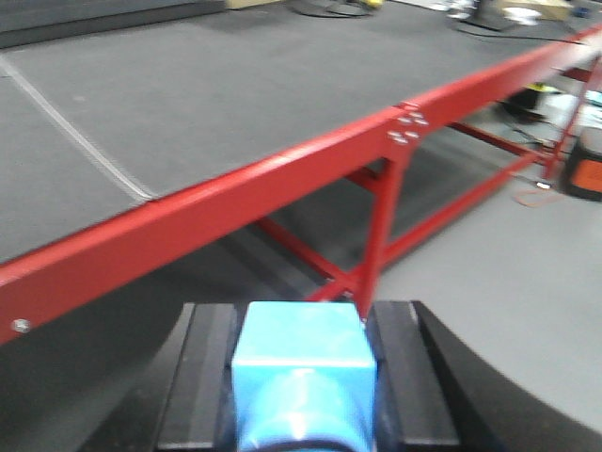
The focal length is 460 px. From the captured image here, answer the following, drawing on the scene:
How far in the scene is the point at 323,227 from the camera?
1900mm

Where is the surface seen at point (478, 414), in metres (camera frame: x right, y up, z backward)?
(0.029, -0.032, -0.074)

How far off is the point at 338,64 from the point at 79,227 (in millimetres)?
839

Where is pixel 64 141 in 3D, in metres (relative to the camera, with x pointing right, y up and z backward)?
(-0.415, 0.124, -0.842)

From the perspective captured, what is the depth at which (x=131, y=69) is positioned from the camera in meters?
1.155

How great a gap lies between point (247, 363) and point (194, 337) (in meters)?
0.016

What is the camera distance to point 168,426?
0.265ft

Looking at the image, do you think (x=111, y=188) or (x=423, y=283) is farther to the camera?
(x=423, y=283)

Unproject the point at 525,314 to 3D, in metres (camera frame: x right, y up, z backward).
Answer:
(0.759, -0.346, -1.563)

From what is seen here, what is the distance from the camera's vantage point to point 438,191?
7.066 ft

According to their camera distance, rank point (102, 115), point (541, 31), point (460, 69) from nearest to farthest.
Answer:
1. point (102, 115)
2. point (460, 69)
3. point (541, 31)

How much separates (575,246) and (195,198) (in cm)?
171.5

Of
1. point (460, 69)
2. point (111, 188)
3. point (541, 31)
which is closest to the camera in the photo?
point (111, 188)

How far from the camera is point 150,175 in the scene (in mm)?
751

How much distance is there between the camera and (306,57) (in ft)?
4.202

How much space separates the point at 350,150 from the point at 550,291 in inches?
45.05

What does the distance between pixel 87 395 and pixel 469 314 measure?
3.885 ft

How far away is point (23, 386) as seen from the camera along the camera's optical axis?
1.297 m

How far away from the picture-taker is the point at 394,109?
3.339 feet

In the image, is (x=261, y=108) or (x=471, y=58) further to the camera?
(x=471, y=58)

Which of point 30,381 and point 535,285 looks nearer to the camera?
point 30,381

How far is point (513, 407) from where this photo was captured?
0.249 feet

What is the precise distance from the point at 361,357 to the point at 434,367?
0.015m
